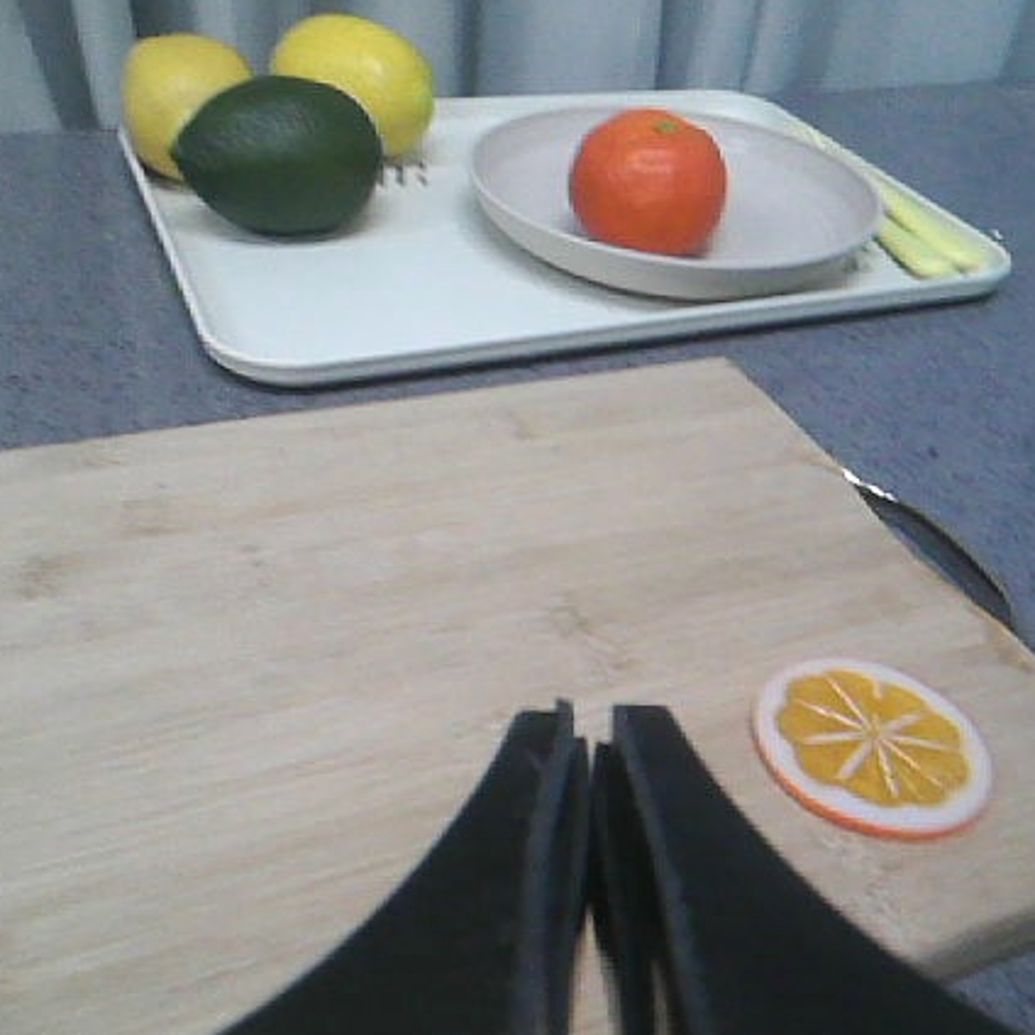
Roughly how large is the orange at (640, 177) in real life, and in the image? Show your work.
Real span ≈ 6.7 cm
Opposite edges: (575, 161), (724, 198)
Span in the image = √((724 - 575)² + (198 - 161)²) = 154 px
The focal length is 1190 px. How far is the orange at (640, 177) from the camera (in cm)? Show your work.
Distance = focal length × real span / span in the image = 1190 × 6.7 / 154 = 51.8 cm
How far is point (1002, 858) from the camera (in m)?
0.28
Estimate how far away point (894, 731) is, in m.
0.30
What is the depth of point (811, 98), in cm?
81.0
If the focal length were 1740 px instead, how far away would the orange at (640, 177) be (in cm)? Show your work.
Distance = focal length × real span / span in the image = 1740 × 6.7 / 154 = 75.7 cm
